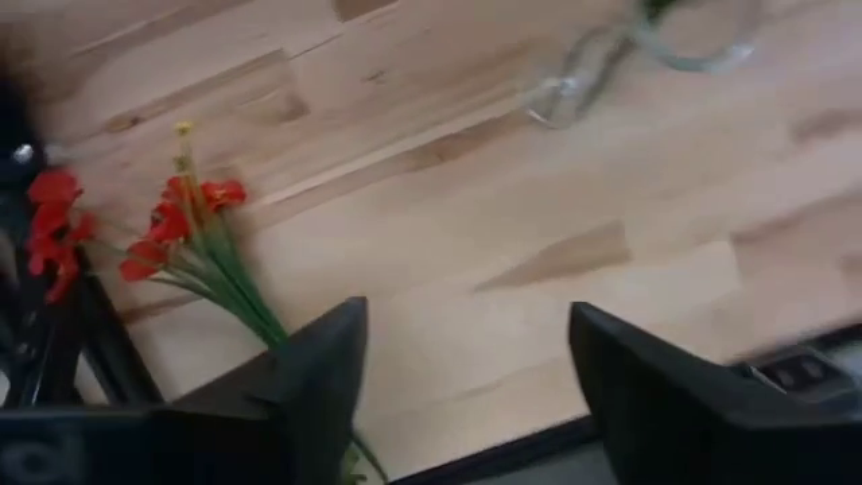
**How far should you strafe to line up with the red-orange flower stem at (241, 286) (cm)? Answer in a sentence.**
That's 14.0 centimeters to the left.

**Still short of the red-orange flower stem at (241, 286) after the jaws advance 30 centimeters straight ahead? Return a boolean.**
False

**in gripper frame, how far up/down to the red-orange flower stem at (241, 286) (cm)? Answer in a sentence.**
Shift 7.0 centimeters down.

